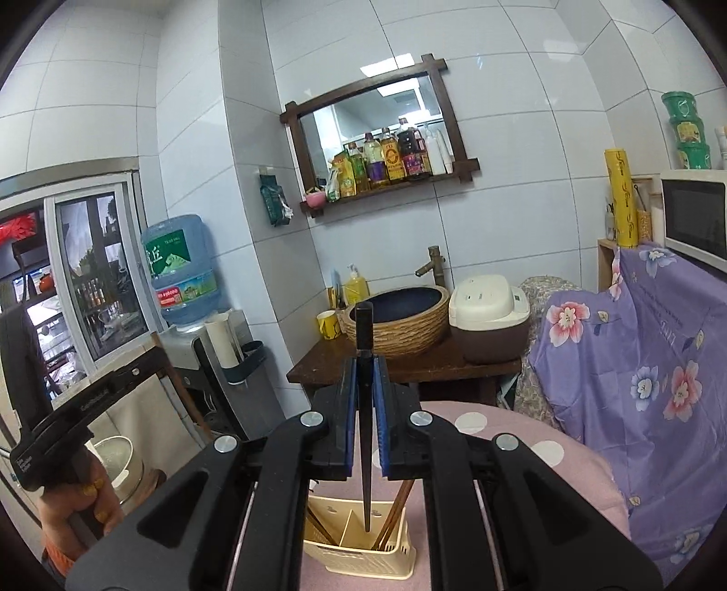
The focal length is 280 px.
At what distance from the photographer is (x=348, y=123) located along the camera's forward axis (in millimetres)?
1058

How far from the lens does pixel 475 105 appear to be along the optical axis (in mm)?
867

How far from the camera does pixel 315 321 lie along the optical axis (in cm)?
120.5

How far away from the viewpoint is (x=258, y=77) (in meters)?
0.942

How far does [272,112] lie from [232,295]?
2.795 feet

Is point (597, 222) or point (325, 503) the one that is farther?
point (597, 222)

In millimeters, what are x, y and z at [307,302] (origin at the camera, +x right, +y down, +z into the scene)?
(-242, 37, 1172)

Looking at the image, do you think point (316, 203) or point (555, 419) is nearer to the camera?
point (555, 419)

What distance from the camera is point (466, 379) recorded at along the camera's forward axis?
804mm

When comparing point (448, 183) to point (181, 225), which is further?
point (448, 183)

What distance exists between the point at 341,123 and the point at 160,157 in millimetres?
881

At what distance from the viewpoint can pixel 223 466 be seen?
0.174 ft

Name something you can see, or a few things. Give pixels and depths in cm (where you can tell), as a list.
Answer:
- black chopstick (364, 410)
- purple floral cloth (644, 364)
- rice cooker (489, 319): 64.8 cm
- pink polka-dot round table (522, 435)

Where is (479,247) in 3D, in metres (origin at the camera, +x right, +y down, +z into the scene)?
(0.468, -0.184, 1.059)

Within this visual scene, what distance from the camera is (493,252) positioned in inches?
41.11

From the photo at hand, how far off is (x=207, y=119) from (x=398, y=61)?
82.2 cm

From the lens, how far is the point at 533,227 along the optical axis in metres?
0.956

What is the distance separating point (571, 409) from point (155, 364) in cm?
85.7
